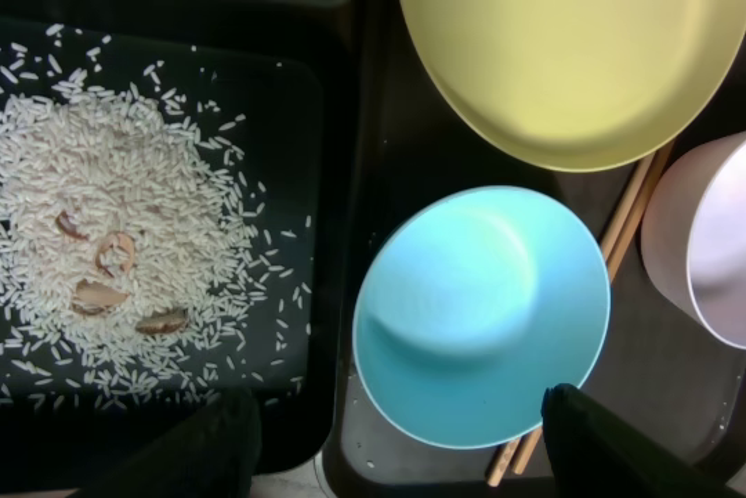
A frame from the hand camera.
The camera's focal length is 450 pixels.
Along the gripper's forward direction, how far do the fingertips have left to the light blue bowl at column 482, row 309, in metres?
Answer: 0.134
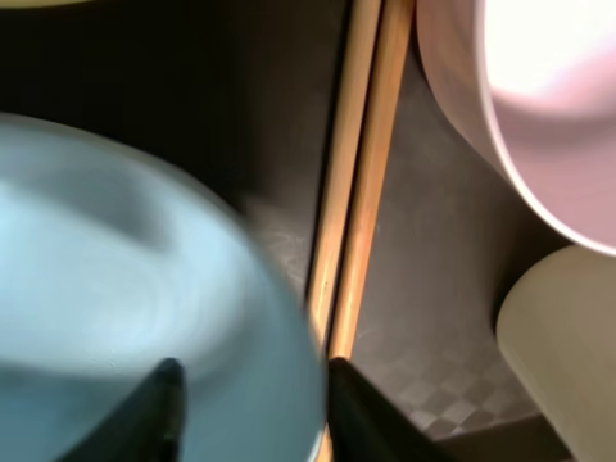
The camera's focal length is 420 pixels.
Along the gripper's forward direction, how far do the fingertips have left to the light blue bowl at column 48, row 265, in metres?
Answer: 0.028
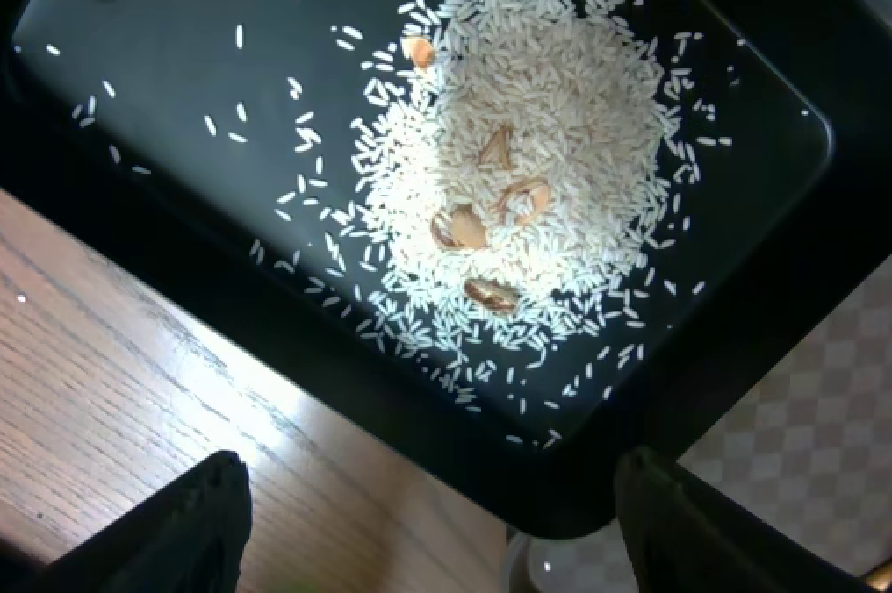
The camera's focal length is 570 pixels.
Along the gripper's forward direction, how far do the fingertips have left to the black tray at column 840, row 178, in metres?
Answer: 0.123
